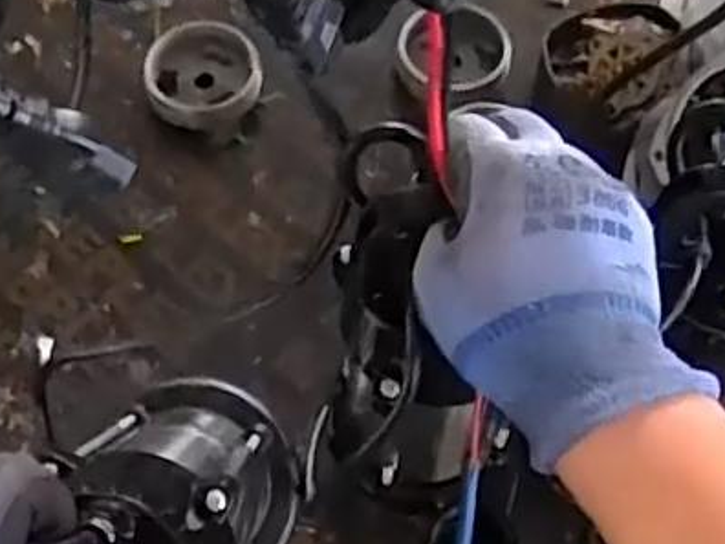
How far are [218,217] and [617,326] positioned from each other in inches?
17.70

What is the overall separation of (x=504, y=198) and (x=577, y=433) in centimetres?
8.8

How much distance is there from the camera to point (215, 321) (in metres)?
0.725

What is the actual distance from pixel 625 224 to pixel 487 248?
0.191 ft

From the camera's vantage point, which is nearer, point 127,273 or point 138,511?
point 138,511

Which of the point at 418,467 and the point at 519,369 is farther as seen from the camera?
the point at 418,467

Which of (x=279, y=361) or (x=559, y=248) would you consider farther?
(x=279, y=361)

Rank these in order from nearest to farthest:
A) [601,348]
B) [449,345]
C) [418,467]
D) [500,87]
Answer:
[601,348] → [449,345] → [418,467] → [500,87]

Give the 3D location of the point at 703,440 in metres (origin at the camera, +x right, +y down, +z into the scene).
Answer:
(0.114, 0.056, 0.344)

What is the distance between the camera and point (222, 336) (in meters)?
0.725

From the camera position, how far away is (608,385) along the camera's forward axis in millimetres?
352

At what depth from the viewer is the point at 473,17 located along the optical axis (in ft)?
2.825

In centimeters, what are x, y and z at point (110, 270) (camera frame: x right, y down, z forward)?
(-18.2, -0.1, 74.4)

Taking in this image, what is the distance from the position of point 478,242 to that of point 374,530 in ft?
1.074

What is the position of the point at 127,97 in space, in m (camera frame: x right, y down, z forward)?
(-0.189, -0.140, 0.827)

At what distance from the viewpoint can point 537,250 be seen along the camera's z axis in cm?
37.1

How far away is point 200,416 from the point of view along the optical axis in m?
0.602

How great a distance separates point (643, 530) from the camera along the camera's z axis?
0.342 metres

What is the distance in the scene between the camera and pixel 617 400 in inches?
13.77

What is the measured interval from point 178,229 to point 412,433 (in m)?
0.240

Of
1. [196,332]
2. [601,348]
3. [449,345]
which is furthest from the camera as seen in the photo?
[196,332]

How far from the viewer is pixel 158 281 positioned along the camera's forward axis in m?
0.754

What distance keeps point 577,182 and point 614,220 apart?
0.072 feet
